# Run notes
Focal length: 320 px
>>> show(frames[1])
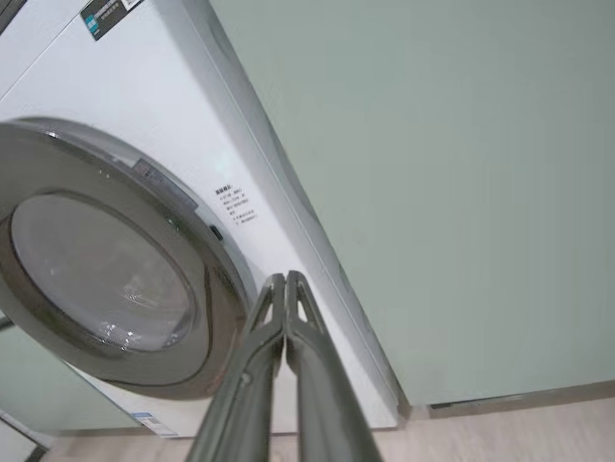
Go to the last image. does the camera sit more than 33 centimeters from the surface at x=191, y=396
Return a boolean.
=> True
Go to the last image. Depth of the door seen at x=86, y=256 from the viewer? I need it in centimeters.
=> 45.7 centimeters
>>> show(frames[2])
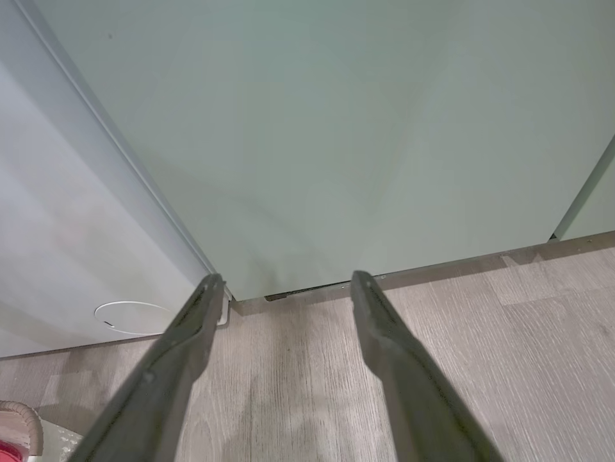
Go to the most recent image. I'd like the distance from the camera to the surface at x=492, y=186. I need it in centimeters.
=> 31.4 centimeters
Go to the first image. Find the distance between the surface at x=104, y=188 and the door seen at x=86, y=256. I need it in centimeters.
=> 21.3 centimeters
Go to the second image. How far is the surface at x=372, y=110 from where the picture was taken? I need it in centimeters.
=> 23.0 centimeters
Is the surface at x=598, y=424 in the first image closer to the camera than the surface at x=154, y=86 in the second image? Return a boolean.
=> False
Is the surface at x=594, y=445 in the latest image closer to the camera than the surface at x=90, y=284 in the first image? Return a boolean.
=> True
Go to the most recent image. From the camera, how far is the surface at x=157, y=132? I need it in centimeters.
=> 21.6 centimeters
